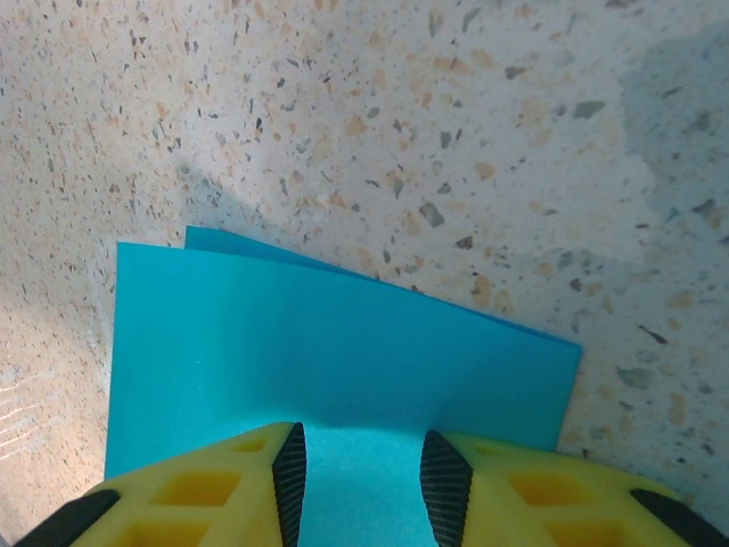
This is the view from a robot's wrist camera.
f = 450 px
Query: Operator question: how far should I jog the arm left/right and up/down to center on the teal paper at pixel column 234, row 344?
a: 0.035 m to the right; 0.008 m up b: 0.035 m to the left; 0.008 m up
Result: b
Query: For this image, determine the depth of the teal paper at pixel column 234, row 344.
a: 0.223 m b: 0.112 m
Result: b
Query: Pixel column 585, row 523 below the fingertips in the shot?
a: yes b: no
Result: a
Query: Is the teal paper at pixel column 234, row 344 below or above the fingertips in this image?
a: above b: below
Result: a
